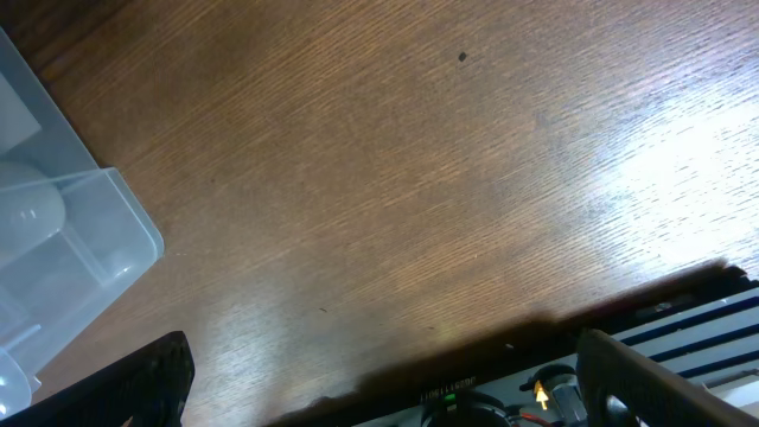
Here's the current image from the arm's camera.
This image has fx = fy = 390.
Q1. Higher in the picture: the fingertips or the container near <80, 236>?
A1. In the picture, the container near <80, 236> appears higher than the fingertips.

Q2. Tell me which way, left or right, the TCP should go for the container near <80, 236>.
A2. The answer is left.

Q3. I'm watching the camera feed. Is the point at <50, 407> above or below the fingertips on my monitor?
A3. In the image, the point at <50, 407> is below the fingertips.

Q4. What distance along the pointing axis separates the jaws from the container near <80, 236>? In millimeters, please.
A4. About 186 mm.

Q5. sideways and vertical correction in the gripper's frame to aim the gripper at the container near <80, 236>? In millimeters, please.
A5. It's 230 mm left and 68 mm down.

